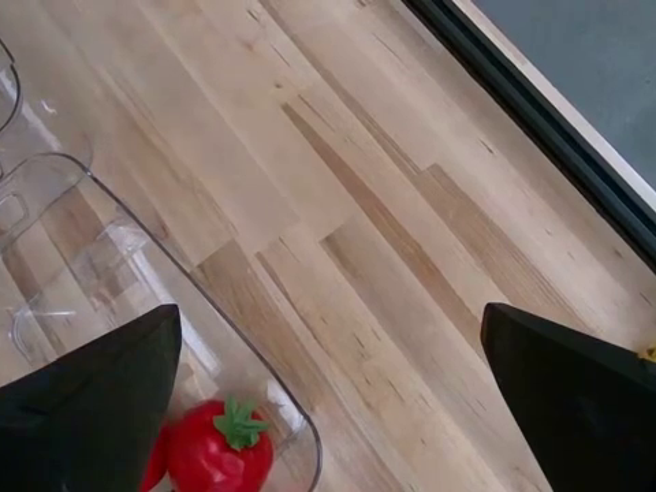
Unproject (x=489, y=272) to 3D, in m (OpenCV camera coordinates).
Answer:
(0.122, 0.020, 0.346)

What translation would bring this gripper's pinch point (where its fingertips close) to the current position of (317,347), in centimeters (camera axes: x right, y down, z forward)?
(-1.1, 5.9, 22.9)

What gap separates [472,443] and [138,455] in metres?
0.298

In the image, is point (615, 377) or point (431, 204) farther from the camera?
point (431, 204)

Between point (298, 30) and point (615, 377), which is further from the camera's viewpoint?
point (298, 30)

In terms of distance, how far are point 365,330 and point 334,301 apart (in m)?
0.032

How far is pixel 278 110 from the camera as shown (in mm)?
373

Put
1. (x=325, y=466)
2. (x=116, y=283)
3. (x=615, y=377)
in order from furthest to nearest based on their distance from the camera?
1. (x=116, y=283)
2. (x=325, y=466)
3. (x=615, y=377)

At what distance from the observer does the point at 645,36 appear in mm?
1276

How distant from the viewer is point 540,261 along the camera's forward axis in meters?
0.346

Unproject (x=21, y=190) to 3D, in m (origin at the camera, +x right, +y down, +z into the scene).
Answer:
(-0.267, -0.048, 0.365)

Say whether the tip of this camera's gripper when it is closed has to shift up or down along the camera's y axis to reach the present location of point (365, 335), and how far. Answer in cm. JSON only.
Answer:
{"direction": "down", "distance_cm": 4.9}

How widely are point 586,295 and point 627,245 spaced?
50 millimetres

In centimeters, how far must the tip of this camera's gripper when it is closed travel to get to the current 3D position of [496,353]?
3.6

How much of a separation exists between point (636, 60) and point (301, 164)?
1.319m

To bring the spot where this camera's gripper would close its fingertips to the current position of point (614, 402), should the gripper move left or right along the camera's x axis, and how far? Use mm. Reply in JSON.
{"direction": "right", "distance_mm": 41}

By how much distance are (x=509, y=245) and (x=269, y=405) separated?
219 millimetres

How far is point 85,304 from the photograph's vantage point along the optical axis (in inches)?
13.67

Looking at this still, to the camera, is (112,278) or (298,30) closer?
(112,278)

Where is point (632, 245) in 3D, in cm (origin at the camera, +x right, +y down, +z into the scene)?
(22.6, 0.0, 34.4)

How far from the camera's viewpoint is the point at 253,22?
38.8cm

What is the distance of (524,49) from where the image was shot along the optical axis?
127.4 centimetres

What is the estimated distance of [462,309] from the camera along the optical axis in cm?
34.2

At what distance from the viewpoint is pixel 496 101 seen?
1.208 feet

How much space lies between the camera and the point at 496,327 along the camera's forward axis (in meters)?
0.104

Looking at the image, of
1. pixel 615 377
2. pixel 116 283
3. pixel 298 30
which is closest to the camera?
pixel 615 377

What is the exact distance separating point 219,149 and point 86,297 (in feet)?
0.536
